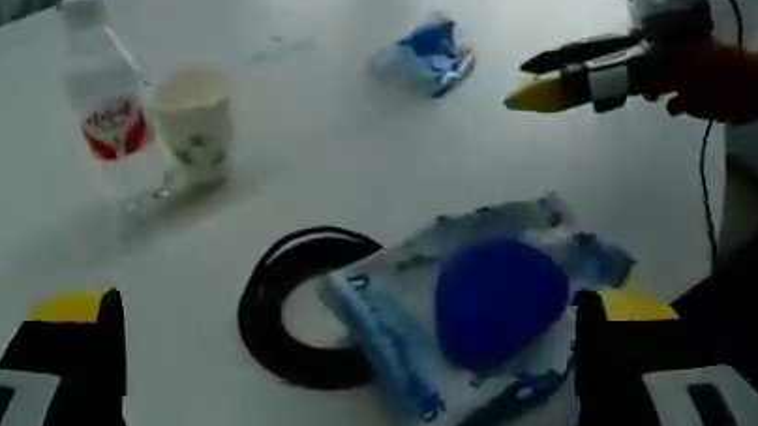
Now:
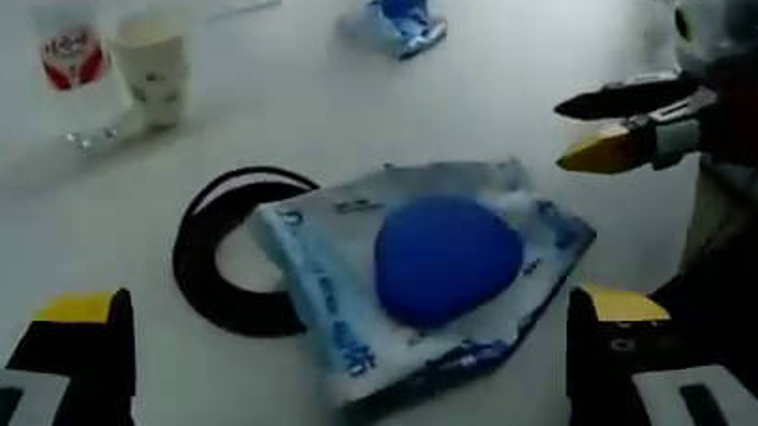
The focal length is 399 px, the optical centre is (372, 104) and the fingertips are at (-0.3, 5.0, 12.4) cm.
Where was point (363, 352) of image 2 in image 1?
[433, 399]
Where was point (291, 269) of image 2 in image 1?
[364, 331]
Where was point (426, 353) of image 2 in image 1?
[489, 392]
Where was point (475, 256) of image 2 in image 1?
[524, 295]
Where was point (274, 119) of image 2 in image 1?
[322, 172]
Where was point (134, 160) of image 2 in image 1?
[187, 224]
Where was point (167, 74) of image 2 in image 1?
[213, 136]
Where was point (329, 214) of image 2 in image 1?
[392, 274]
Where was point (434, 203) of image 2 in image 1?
[483, 248]
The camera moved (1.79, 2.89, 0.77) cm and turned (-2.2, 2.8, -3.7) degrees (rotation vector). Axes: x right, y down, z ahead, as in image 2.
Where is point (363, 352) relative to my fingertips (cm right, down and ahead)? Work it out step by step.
Match in image 1: (433, 399)
Lens distortion: too large to triangulate
Estimated depth: about 16.0 cm
Right of the camera: about -0.4 cm
Down from the camera: about 11.5 cm
Offset = (right, down, depth) - fingertips = (-0.4, 11.5, 16.0) - (-0.3, 5.0, 12.4) = (-0.1, 6.5, 3.6) cm
Between the fingers? no
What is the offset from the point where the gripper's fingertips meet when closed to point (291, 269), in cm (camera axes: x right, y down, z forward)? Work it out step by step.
Match in image 1: (364, 331)
Lens distortion: too large to triangulate
Estimated depth: about 17.8 cm
Right of the camera: about -3.9 cm
Down from the camera: about 8.0 cm
Offset = (right, down, depth) - fingertips = (-3.9, 8.0, 17.8) - (-0.3, 5.0, 12.4) = (-3.6, 3.0, 5.4) cm
Between the fingers? no
